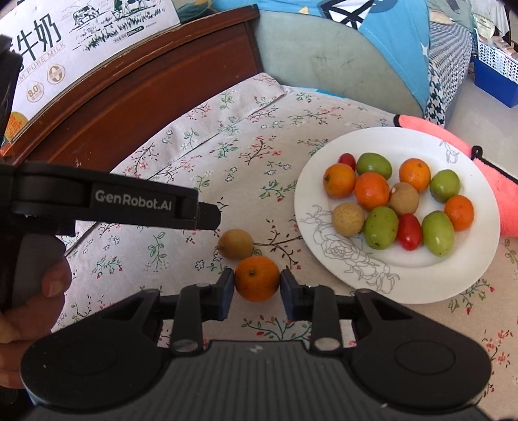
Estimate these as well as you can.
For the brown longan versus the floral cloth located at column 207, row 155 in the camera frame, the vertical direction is down.
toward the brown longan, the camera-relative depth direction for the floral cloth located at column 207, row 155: closer
